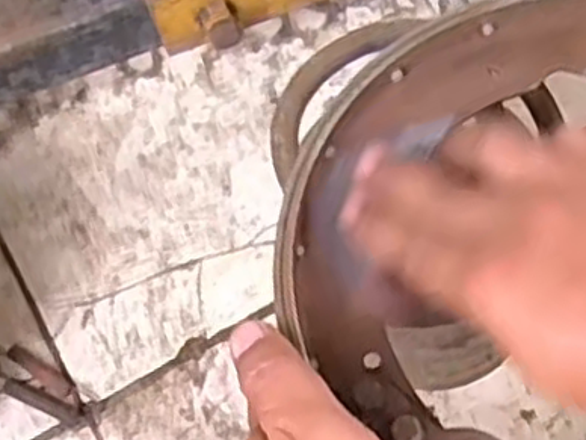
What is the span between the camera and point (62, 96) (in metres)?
0.75

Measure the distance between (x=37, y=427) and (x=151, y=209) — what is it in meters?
0.17

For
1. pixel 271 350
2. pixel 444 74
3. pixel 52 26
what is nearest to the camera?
pixel 271 350

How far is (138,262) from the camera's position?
708mm

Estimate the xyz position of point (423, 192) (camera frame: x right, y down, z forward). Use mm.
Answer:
(48, -10, 351)

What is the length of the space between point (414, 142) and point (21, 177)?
43.2 cm

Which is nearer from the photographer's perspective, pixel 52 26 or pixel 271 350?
pixel 271 350

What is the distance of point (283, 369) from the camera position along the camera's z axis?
318 millimetres

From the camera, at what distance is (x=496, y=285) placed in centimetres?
30.2

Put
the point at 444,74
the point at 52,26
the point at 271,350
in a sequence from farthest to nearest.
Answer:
the point at 52,26 > the point at 444,74 > the point at 271,350

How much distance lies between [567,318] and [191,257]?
44.7cm

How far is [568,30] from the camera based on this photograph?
399 millimetres

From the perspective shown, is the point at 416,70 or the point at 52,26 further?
the point at 52,26

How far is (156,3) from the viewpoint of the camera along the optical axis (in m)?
0.59

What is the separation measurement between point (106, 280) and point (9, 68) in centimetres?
18.1

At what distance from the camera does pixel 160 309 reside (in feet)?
2.29

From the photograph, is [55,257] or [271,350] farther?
[55,257]

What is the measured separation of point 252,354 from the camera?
1.080ft

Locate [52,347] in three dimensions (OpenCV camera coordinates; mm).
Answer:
(-172, 91, 696)

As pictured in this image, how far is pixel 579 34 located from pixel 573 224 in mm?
133

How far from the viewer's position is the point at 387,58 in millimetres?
386

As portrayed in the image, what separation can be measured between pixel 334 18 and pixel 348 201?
1.365 feet

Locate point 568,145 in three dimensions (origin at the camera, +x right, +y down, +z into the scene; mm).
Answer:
(95, -26, 327)
